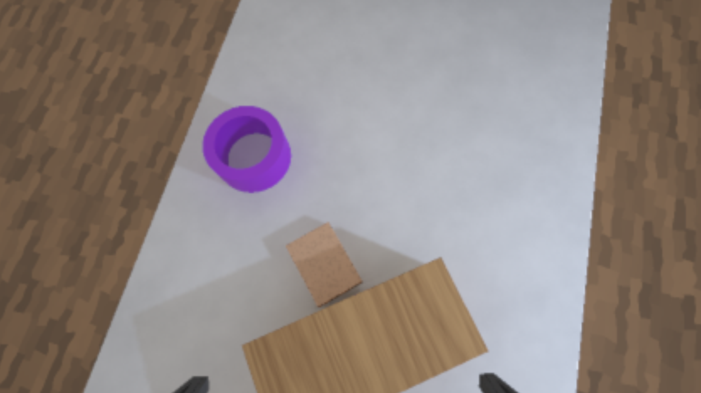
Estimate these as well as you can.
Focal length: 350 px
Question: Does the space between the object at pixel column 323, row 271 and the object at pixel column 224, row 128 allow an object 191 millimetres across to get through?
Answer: nope

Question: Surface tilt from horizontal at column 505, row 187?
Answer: 0 deg

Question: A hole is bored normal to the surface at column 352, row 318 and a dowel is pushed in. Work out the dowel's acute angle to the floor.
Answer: 90 deg

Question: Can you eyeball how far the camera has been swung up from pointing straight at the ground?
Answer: 19 deg

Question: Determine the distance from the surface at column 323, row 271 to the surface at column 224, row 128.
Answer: 234 millimetres

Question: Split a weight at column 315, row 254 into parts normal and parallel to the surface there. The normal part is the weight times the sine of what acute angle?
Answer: 90 deg

